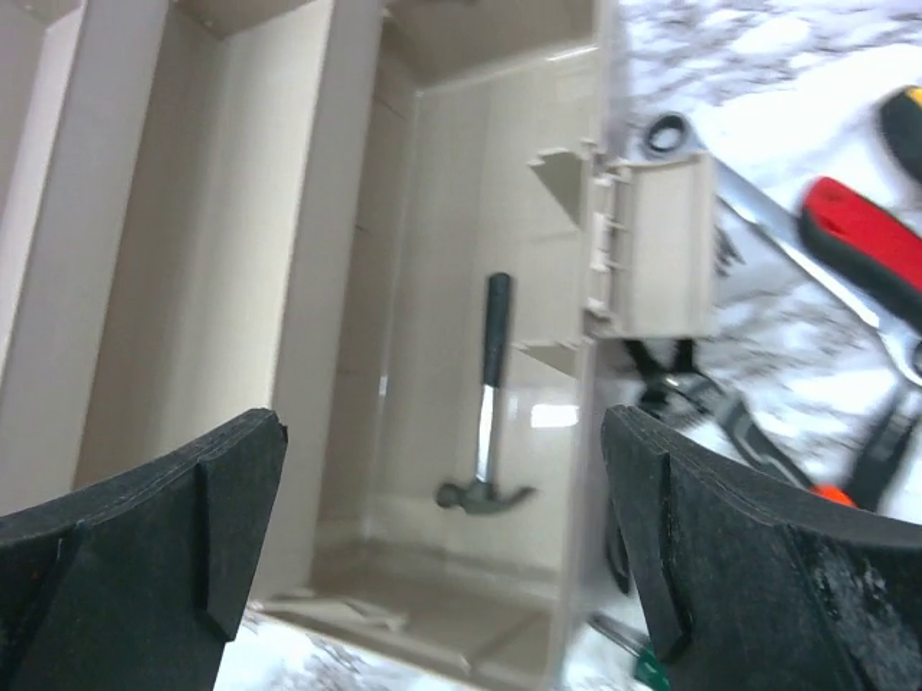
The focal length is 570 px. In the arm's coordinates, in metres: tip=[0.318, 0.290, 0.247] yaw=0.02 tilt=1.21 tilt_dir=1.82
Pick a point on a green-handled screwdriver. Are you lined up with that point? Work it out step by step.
Green-handled screwdriver: at (625, 641)
Going straight down, the gripper lands at: (649, 468)
Error right in the image ~ -0.023 m
Error up in the image ~ -0.099 m
Image right, in the arm's axes = (cos(yaw), sin(yaw)) = (cos(0.02), sin(0.02)) = (1.000, 0.020)
Image up, in the arm's axes = (-sin(yaw), cos(yaw)) = (-0.020, 1.000)
Move = error right * image right + error up * image up = -0.023 * (1.000, 0.020) + (-0.099) * (-0.020, 1.000) = (-0.021, -0.099) m
Goal = tip + move = (0.318, 0.290) + (-0.021, -0.099) = (0.297, 0.191) m
Length of the move = sqrt((-0.021)**2 + (-0.099)**2) = 0.101 m
Lined up (within 0.02 m)? 0.101 >= 0.02, so no
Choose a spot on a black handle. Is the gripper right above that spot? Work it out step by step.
Black handle: at (500, 281)
Going straight down, the gripper lands at: (649, 468)
Error right in the image ~ -0.087 m
Error up in the image ~ 0.133 m
Image right, in the arm's axes = (cos(yaw), sin(yaw)) = (cos(0.02), sin(0.02)) = (1.000, 0.020)
Image up, in the arm's axes = (-sin(yaw), cos(yaw)) = (-0.020, 1.000)
Move = error right * image right + error up * image up = -0.087 * (1.000, 0.020) + 0.133 * (-0.020, 1.000) = (-0.090, 0.131) m
Goal = tip + move = (0.318, 0.290) + (-0.090, 0.131) = (0.228, 0.421) m
Length of the move = sqrt((-0.090)**2 + 0.131**2) = 0.159 m
Lined up (within 0.02 m)? 0.159 >= 0.02, so no
